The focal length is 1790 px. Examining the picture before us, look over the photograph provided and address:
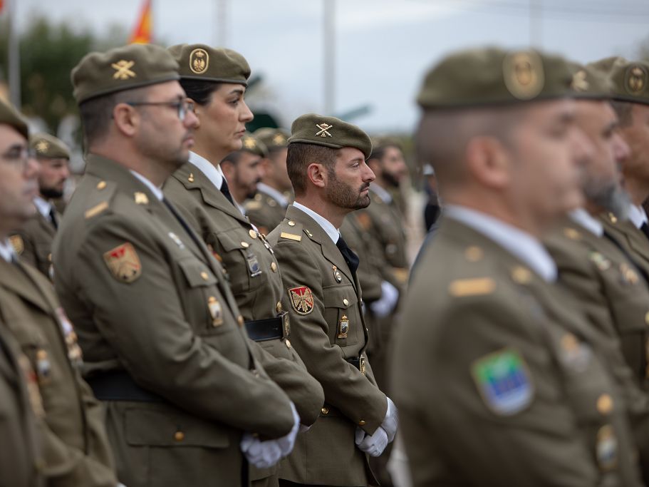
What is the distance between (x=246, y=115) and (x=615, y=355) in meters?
4.16

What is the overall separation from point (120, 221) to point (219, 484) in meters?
1.23

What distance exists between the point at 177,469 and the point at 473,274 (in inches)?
114

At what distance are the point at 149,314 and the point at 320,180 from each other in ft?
12.4

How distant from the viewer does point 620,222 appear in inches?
323

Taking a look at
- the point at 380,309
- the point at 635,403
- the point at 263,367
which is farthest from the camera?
the point at 380,309

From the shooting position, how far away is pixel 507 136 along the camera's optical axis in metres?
4.68

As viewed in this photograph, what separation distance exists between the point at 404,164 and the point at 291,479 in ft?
41.7

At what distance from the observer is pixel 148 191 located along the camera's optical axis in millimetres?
7386

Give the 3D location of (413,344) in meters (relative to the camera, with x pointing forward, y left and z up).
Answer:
(4.58, -0.23, -0.26)

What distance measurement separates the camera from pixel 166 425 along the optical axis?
707 cm

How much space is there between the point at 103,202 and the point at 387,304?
10.2 m

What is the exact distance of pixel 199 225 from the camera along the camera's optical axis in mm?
8465

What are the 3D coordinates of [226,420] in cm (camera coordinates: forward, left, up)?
(701, 39, -69)

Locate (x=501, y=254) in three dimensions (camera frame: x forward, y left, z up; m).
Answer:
(4.71, -0.47, -0.03)

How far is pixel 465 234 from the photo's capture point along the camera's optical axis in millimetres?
4795

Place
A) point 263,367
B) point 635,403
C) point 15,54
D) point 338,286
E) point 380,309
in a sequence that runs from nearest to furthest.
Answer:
point 635,403 → point 263,367 → point 338,286 → point 380,309 → point 15,54

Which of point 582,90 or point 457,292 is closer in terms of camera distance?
point 457,292

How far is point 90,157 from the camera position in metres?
7.60

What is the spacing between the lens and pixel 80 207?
7166 millimetres

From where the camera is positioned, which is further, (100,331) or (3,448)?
(100,331)

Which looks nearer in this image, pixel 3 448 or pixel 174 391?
pixel 3 448

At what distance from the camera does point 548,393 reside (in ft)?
14.2
